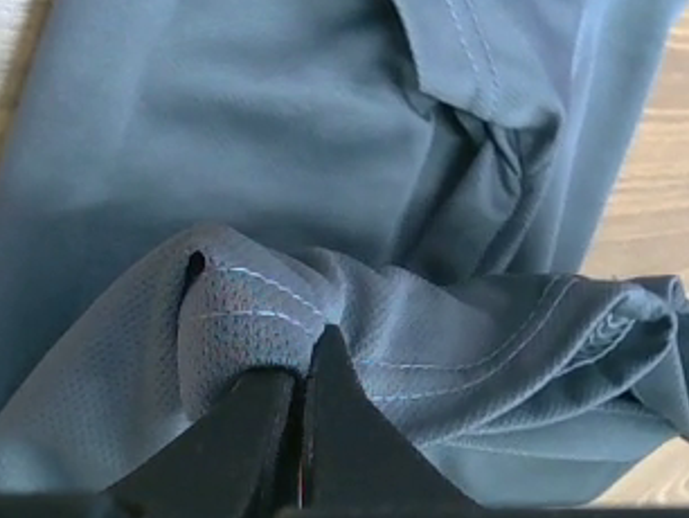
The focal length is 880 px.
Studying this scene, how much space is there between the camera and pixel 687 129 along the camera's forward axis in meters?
0.356

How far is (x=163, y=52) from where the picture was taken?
189mm

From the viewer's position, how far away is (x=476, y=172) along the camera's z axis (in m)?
0.253

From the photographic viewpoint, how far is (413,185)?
9.70 inches

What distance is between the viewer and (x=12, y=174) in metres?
0.178

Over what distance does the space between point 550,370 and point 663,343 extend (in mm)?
30

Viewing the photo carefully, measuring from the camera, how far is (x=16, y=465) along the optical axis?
170mm

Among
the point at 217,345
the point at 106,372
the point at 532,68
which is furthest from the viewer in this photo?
the point at 532,68

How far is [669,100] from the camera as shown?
1.117 ft

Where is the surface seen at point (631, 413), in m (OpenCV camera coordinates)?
(0.071, 0.038, 0.220)

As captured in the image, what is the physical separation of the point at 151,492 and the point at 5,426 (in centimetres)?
10.4

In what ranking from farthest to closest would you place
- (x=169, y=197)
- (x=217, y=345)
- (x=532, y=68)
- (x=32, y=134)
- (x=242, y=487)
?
(x=532, y=68), (x=169, y=197), (x=32, y=134), (x=217, y=345), (x=242, y=487)

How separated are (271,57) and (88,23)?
0.149ft

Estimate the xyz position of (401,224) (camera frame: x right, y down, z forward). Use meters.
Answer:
(0.016, -0.010, 0.251)

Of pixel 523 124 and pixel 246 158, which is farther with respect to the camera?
pixel 523 124

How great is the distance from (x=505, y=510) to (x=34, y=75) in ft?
0.534

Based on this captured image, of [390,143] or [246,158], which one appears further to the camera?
[390,143]

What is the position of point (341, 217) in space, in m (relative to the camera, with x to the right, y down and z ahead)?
(-0.001, -0.011, 0.235)

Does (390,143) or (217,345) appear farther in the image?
(390,143)

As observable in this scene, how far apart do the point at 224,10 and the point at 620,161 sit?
0.169 m

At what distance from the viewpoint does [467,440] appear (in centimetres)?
20.1

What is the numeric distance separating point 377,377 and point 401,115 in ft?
0.280

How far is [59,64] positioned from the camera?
0.176 m
